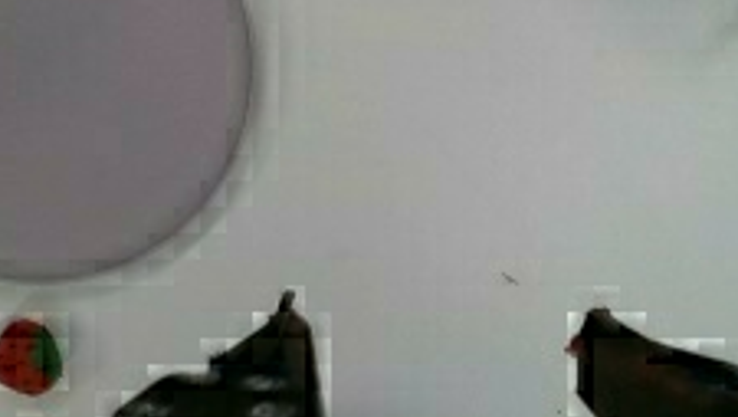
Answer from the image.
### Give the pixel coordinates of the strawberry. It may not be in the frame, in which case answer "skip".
<27, 356>

